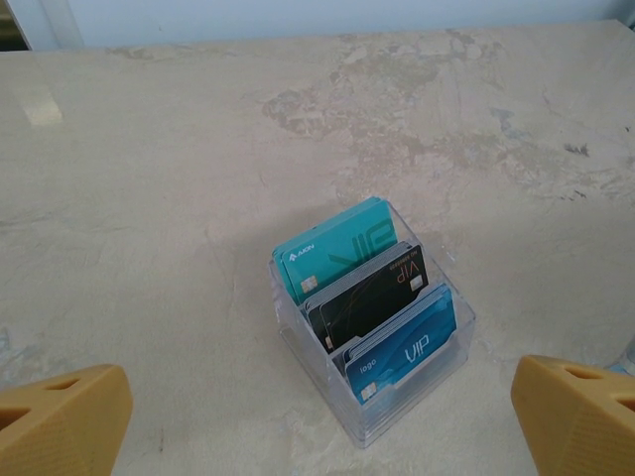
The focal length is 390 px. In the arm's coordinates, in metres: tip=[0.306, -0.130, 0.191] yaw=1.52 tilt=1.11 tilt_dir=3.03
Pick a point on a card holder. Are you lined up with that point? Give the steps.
Card holder: at (420, 344)
Going straight down, the gripper lands at: (279, 464)
Offset right in the picture: about 0.086 m
Offset up in the picture: about 0.066 m
Picture right, in the arm's axes = (cos(yaw), sin(yaw)) = (cos(1.52), sin(1.52)) = (0.051, 0.999)
Picture up, in the arm's axes = (-sin(yaw), cos(yaw)) = (-0.999, 0.051)
Move = offset right * picture right + offset up * picture up = 0.086 * (0.051, 0.999) + 0.066 * (-0.999, 0.051) = (-0.062, 0.089) m
New position = tip + move = (0.306, -0.130) + (-0.062, 0.089) = (0.244, -0.041) m
Length of the move = sqrt((-0.062)^2 + 0.089^2) = 0.108 m
Lined up (within 0.02 m)? 0.108 >= 0.02, so no
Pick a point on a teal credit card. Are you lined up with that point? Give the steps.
Teal credit card: at (329, 250)
Going straight down, the gripper lands at: (279, 464)
Offset right in the picture: about 0.022 m
Offset up in the picture: about 0.115 m
Picture right, in the arm's axes = (cos(yaw), sin(yaw)) = (cos(1.52), sin(1.52)) = (0.051, 0.999)
Picture up, in the arm's axes = (-sin(yaw), cos(yaw)) = (-0.999, 0.051)
Move = offset right * picture right + offset up * picture up = 0.022 * (0.051, 0.999) + 0.115 * (-0.999, 0.051) = (-0.114, 0.028) m
New position = tip + move = (0.306, -0.130) + (-0.114, 0.028) = (0.192, -0.102) m
Length of the move = sqrt((-0.114)^2 + 0.028^2) = 0.117 m
Lined up (within 0.02 m)? 0.117 >= 0.02, so no
